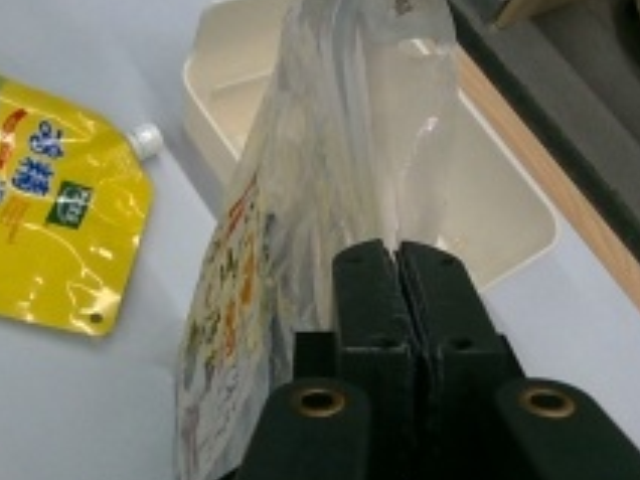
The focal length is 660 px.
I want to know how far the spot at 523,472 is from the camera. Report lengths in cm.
Approximately 6.2 centimeters.
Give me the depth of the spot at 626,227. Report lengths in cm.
Close to 148.8 centimeters.
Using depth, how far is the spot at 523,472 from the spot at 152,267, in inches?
Just about 14.1 inches.
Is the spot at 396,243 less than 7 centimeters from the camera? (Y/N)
N
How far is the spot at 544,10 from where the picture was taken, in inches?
Looks like 69.6 inches.
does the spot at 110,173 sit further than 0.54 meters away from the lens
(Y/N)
N
